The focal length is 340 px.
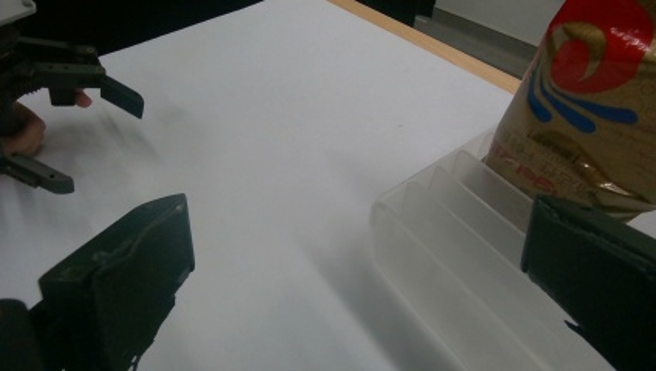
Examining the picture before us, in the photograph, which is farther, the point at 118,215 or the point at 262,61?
the point at 262,61

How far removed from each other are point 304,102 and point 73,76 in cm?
20.7

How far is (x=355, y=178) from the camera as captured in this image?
30.0 centimetres

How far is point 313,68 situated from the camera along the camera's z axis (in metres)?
0.409

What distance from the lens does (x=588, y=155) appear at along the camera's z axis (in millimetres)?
153

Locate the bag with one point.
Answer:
(587, 99)

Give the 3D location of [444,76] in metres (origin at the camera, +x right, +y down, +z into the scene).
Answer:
(0.136, -0.126, 0.390)

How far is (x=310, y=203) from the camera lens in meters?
0.285

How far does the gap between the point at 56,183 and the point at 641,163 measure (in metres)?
0.337

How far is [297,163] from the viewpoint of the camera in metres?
0.314

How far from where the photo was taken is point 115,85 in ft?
0.966

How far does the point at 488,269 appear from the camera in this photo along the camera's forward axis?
0.783ft

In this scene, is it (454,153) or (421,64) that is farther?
(421,64)

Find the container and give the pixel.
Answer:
(457,262)

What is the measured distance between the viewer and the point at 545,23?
1311 mm

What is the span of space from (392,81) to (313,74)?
9.3 cm

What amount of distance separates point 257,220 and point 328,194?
0.064 metres

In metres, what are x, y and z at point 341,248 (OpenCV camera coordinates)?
(0.010, 0.048, 0.258)

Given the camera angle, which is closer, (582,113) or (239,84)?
(582,113)
